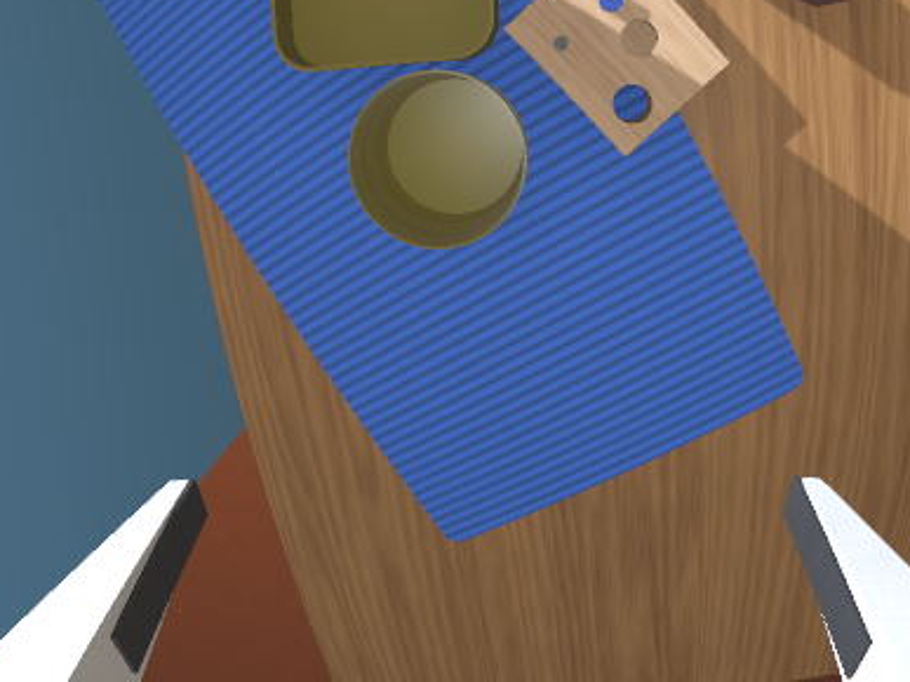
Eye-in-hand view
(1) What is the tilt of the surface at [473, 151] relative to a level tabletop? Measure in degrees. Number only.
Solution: 0
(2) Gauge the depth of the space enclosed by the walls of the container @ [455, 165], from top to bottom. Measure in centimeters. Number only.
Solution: 5.8
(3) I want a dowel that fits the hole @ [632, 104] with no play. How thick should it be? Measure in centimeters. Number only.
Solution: 2.1
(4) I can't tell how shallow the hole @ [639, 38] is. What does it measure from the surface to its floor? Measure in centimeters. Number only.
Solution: 1.0
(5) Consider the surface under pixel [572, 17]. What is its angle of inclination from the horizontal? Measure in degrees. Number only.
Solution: 0
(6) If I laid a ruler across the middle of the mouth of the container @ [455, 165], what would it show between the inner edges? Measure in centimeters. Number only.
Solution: 8.4
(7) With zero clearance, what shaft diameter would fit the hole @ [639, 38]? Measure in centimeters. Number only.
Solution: 2.0
